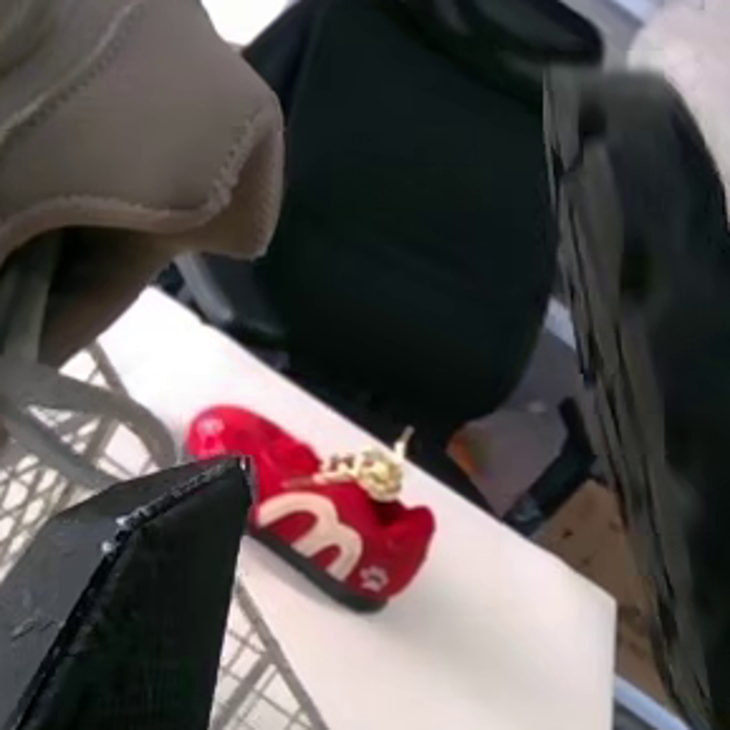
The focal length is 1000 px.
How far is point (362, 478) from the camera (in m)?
0.57
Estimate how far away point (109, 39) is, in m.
0.17
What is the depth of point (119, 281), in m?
0.19
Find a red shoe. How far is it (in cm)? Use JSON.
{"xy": [332, 516], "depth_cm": 56.6}
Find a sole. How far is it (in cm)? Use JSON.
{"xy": [668, 311], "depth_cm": 9.0}
